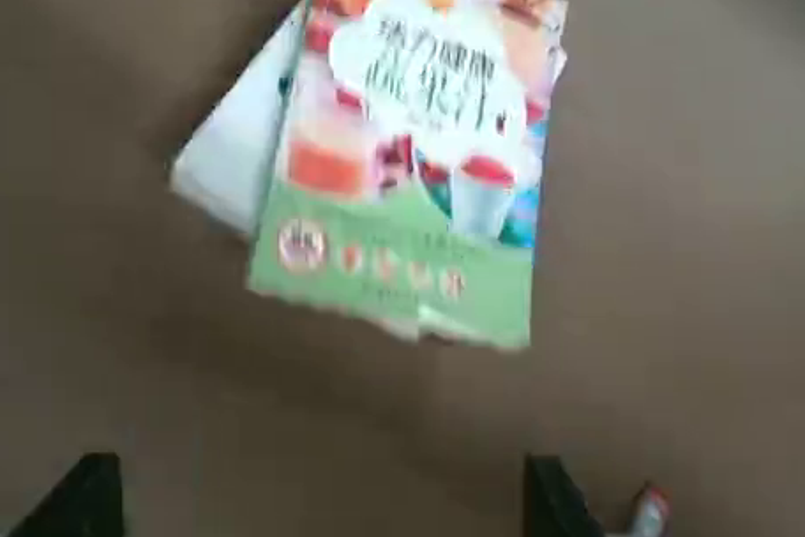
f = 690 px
Question: What is the fingertip distance to the book seen at column 399, row 216?
A: 0.153 meters B: 0.473 meters C: 0.087 meters D: 0.269 meters
Answer: D

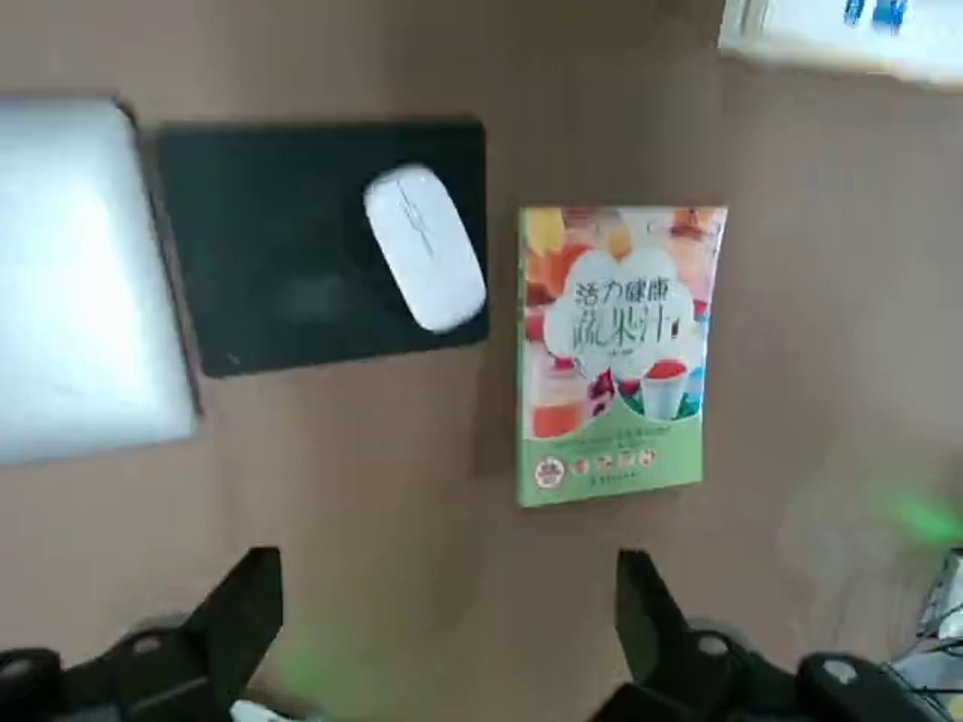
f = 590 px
Question: What is the fingertip distance to the book seen at column 617, row 282?
A: 0.244 meters B: 0.171 meters C: 0.348 meters
Answer: C

